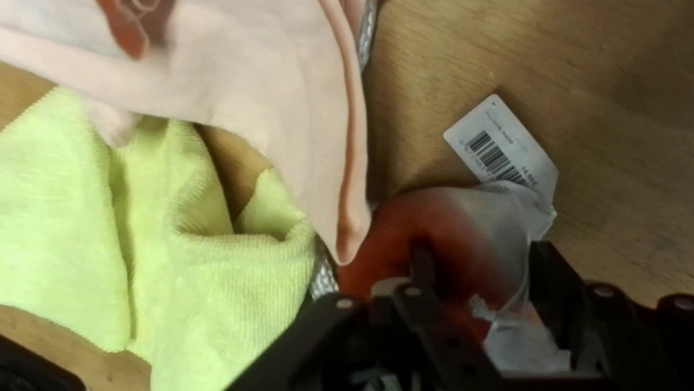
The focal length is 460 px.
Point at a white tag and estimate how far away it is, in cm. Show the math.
Position in the image: (488, 137)
Edge pixels: (481, 181), (533, 138)
Span in the image = √((533 - 481)² + (181 - 138)²) = 67 px
True span ≈ 2.8 cm
Depth = focal length × true span / span in the image = 460 × 2.8 / 67 = 19.2 cm
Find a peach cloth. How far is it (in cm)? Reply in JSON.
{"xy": [223, 52], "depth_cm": 16.9}
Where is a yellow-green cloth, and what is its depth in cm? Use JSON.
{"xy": [125, 263], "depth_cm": 24.3}
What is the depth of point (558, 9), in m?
0.173
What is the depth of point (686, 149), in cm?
18.4
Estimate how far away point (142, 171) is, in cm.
22.0
